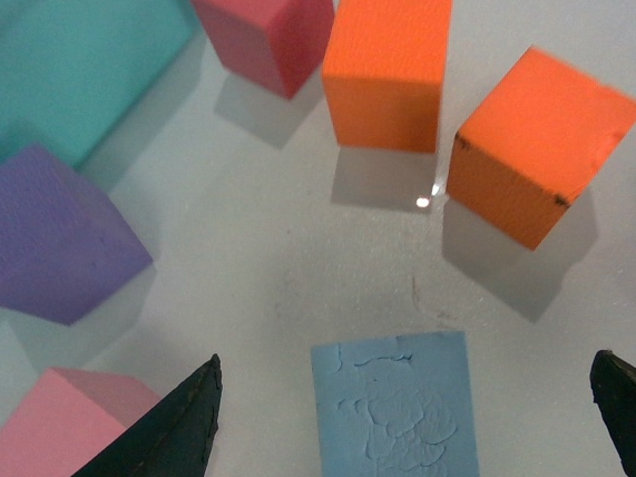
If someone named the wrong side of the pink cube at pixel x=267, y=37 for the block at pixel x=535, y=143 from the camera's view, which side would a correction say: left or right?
Right
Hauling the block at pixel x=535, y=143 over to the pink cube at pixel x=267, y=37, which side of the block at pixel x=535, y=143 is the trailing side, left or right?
Right
